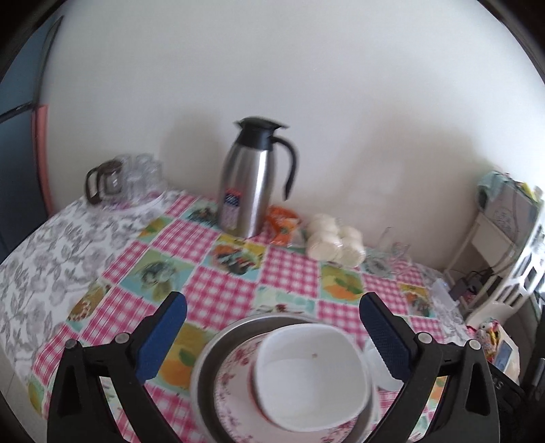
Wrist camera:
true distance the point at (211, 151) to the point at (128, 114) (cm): 38.2
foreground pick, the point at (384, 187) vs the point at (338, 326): point at (338, 326)
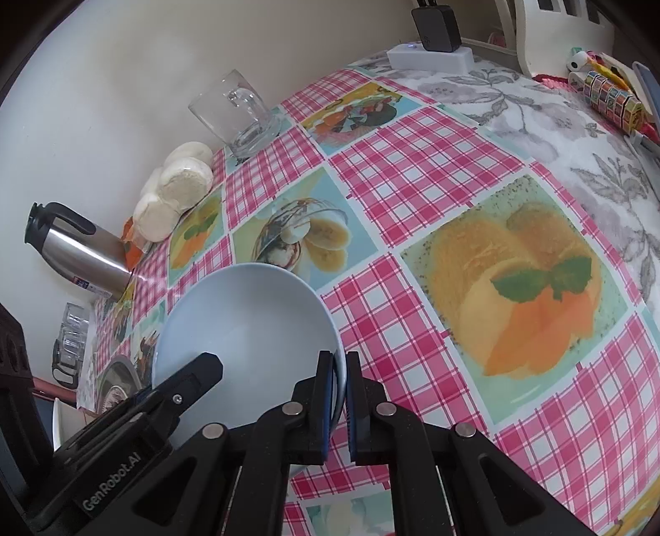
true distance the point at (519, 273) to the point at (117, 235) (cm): 70.6
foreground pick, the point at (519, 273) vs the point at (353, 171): point at (519, 273)
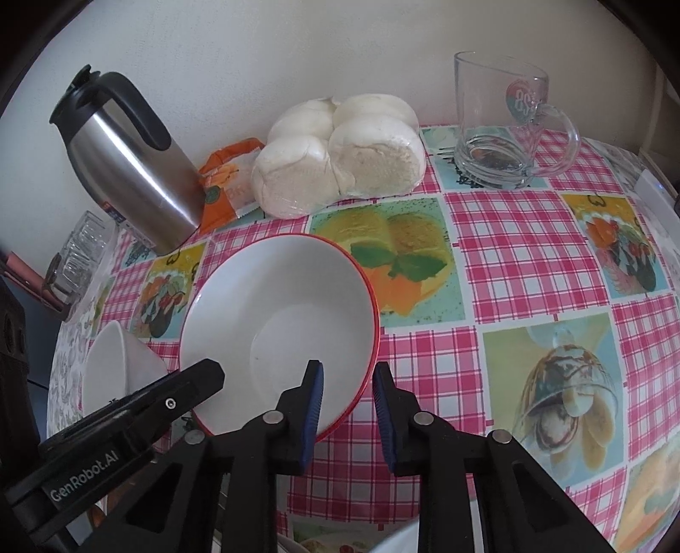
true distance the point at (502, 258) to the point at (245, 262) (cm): 17.5
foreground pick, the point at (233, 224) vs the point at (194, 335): point at (194, 335)
